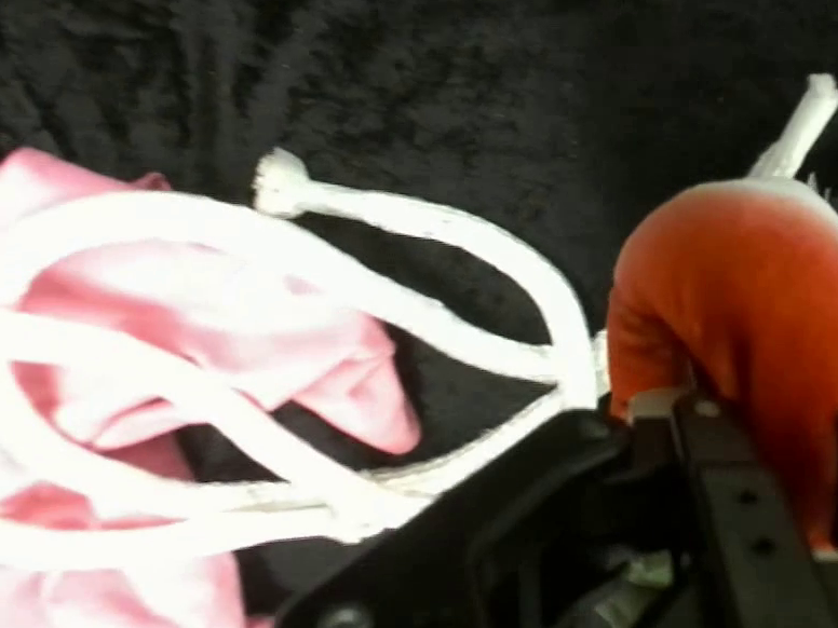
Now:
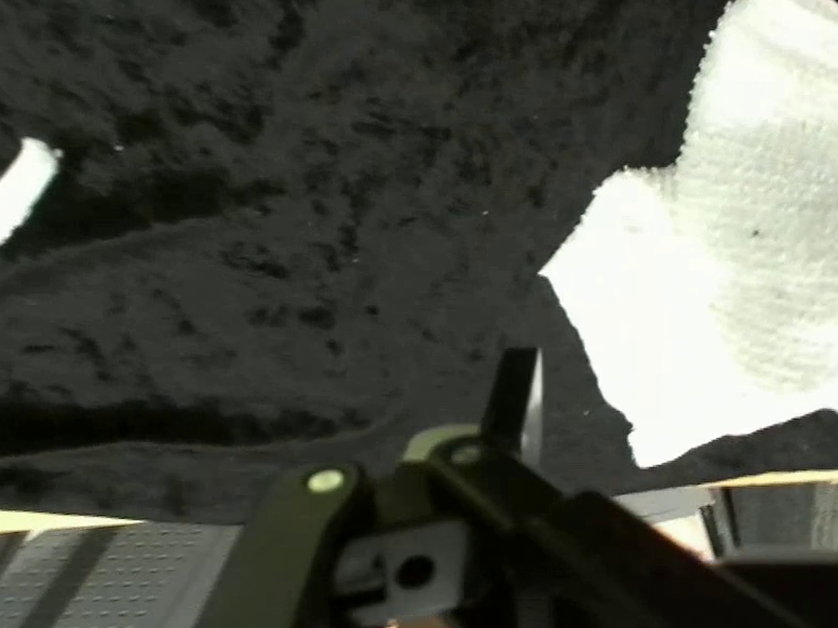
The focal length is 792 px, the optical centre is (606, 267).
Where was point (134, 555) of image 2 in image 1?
out of view
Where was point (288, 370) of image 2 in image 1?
out of view
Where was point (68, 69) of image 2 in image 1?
out of view
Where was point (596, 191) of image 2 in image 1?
out of view
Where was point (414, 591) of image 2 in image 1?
on the gripper
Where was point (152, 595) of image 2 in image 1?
out of view
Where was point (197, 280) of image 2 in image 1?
out of view
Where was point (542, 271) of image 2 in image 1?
out of view
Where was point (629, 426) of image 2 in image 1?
out of view
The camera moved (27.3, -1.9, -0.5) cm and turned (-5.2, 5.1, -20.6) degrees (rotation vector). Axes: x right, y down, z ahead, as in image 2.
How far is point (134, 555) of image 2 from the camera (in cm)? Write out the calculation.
Match in image 1: out of view, so can't triangulate
Depth ≈ 116.7 cm
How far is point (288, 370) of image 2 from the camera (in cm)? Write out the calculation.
Match in image 1: out of view, so can't triangulate
Depth ≈ 32.5 cm
